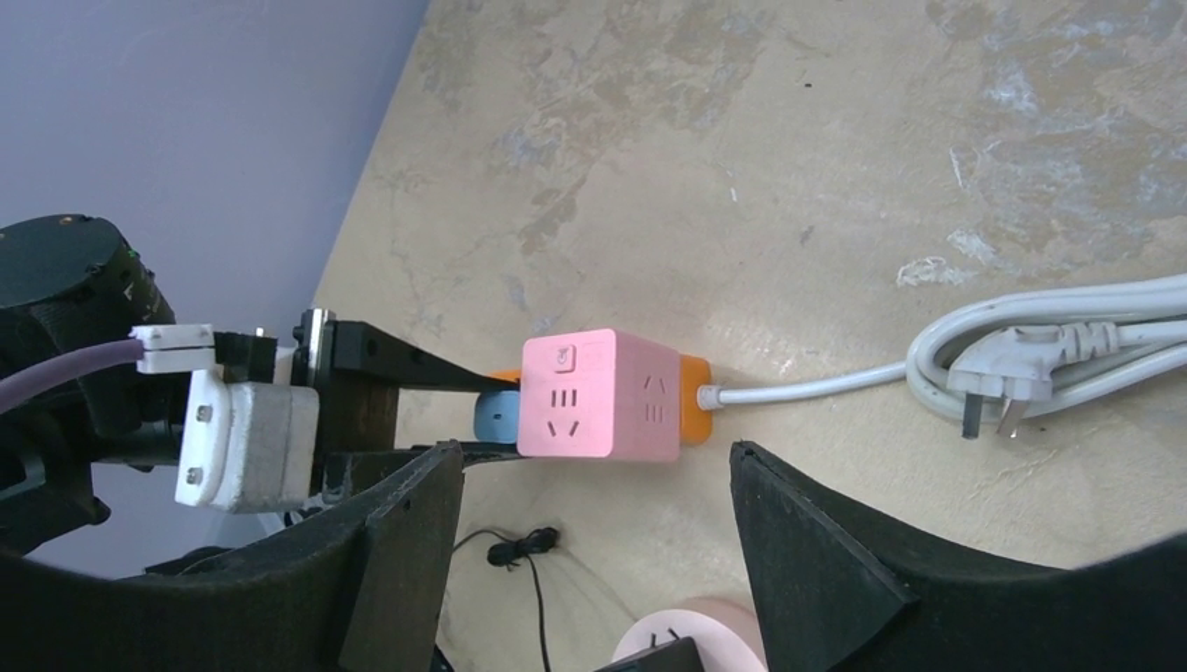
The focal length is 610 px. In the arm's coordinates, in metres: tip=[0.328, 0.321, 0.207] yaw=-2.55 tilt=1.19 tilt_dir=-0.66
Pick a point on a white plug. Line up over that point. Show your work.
White plug: pixel (1002, 367)
Going straight down, the gripper lands at: (841, 478)
Gap right in the picture ≈ 0.077 m
Gap up in the picture ≈ 0.035 m
Picture right, in the arm's axes = (cos(yaw), sin(yaw)) = (cos(-2.55), sin(-2.55)) = (-0.830, -0.558)
Picture up, in the arm's axes = (-sin(yaw), cos(yaw)) = (0.558, -0.830)
Move = gap right * picture right + gap up * picture up = 0.077 * (-0.830, -0.558) + 0.035 * (0.558, -0.830) = (-0.044, -0.072) m
Target = tip + move = (0.328, 0.321) + (-0.044, -0.072) = (0.284, 0.249) m
Distance to move = sqrt((-0.044)^2 + (-0.072)^2) = 0.084 m
Already lined up (within 0.02 m)? 0.084 >= 0.02, so no
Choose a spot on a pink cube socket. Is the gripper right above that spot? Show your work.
Pink cube socket: pixel (599, 384)
Going straight down, the gripper lands at: (841, 478)
Gap right in the picture ≈ -0.074 m
Gap up in the picture ≈ 0.042 m
Picture right, in the arm's axes = (cos(yaw), sin(yaw)) = (cos(-2.55), sin(-2.55)) = (-0.830, -0.558)
Picture up, in the arm's axes = (-sin(yaw), cos(yaw)) = (0.558, -0.830)
Move = gap right * picture right + gap up * picture up = -0.074 * (-0.830, -0.558) + 0.042 * (0.558, -0.830) = (0.085, 0.006) m
Target = tip + move = (0.328, 0.321) + (0.085, 0.006) = (0.413, 0.327) m
Distance to move = sqrt(0.085^2 + 0.006^2) = 0.085 m
Lined up (within 0.02 m)? 0.085 >= 0.02, so no
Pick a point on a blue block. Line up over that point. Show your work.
Blue block: pixel (496, 409)
Going straight down, the gripper lands at: (841, 478)
Gap right in the picture ≈ -0.153 m
Gap up in the picture ≈ 0.039 m
Picture right, in the arm's axes = (cos(yaw), sin(yaw)) = (cos(-2.55), sin(-2.55)) = (-0.830, -0.558)
Picture up, in the arm's axes = (-sin(yaw), cos(yaw)) = (0.558, -0.830)
Move = gap right * picture right + gap up * picture up = -0.153 * (-0.830, -0.558) + 0.039 * (0.558, -0.830) = (0.149, 0.053) m
Target = tip + move = (0.328, 0.321) + (0.149, 0.053) = (0.477, 0.374) m
Distance to move = sqrt(0.149^2 + 0.053^2) = 0.158 m
Already lined up (within 0.02 m)? 0.158 >= 0.02, so no
